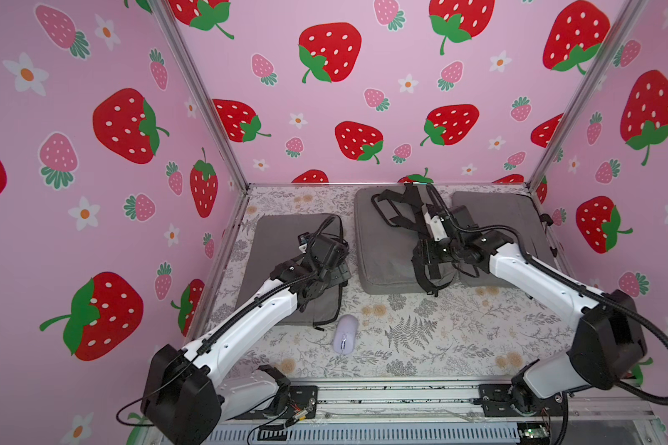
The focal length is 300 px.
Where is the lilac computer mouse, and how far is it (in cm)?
(346, 328), 85.7 cm
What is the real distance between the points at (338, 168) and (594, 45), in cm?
89.1
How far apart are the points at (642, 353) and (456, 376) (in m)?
0.448
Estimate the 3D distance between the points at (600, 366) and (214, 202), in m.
1.111
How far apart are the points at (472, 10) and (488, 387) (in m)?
0.975
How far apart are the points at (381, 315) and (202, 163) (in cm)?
75.0
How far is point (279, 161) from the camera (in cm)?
118.6
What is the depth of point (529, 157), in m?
1.172
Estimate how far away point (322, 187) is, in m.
1.247
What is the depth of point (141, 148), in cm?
72.3
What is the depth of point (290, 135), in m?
1.095
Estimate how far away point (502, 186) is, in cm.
124.4
